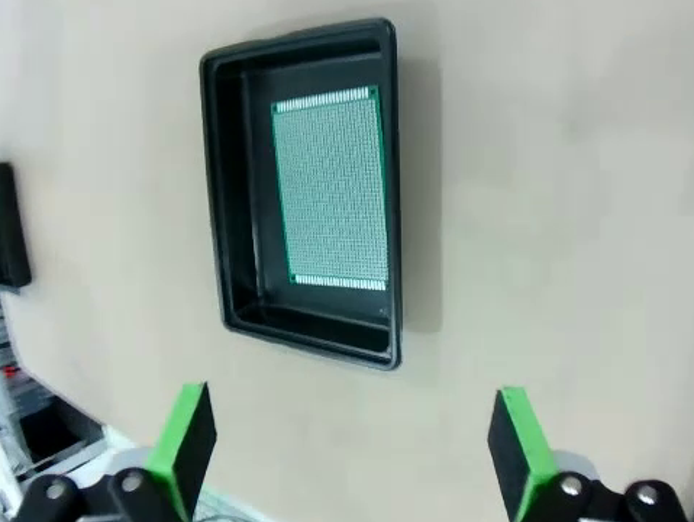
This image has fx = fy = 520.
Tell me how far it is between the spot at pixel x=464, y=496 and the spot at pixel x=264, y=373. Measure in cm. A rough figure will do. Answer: 18
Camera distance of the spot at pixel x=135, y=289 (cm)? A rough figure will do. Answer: 47
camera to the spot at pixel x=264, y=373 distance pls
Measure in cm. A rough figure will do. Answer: 40
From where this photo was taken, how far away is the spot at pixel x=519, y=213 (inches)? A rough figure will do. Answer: 10
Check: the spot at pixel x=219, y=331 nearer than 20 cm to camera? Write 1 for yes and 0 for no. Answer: 0
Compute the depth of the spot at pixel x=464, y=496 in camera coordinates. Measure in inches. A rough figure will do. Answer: 13
